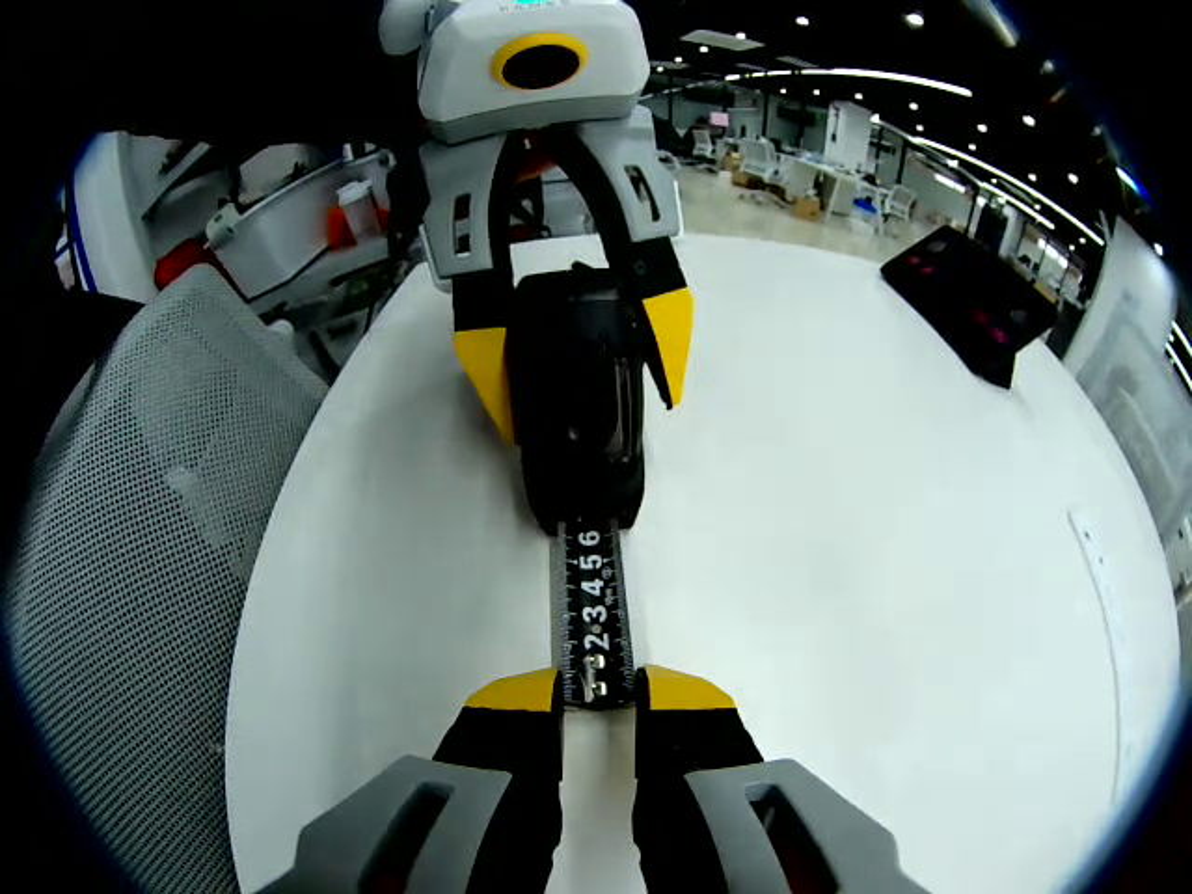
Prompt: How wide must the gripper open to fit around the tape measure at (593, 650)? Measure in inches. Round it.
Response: 1 in.

